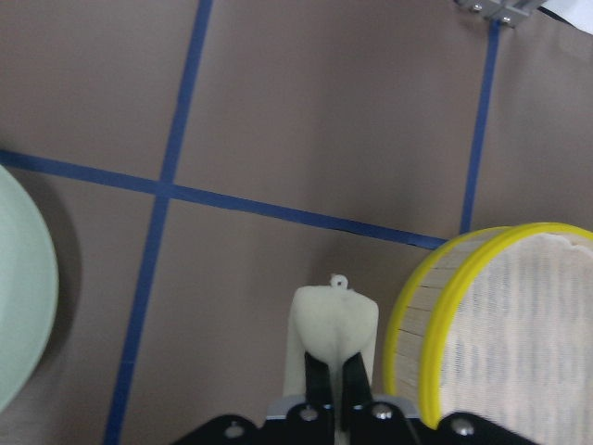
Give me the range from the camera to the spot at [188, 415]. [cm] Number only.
28.9
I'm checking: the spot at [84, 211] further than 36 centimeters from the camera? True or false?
False.
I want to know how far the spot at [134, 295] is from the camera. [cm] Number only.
28.6
